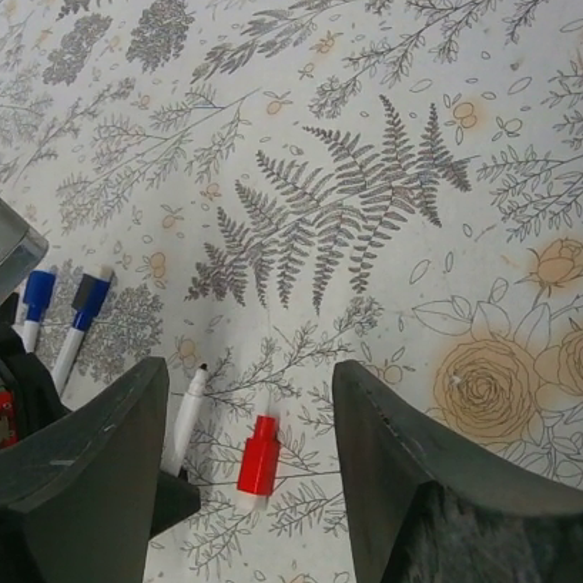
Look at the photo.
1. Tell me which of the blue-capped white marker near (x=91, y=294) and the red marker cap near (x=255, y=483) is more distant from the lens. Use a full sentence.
From the camera's viewpoint, the farther of the blue-capped white marker near (x=91, y=294) and the red marker cap near (x=255, y=483) is the blue-capped white marker.
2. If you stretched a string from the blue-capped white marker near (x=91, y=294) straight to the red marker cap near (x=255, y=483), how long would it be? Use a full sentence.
The Euclidean distance from the blue-capped white marker near (x=91, y=294) to the red marker cap near (x=255, y=483) measures 162 millimeters.
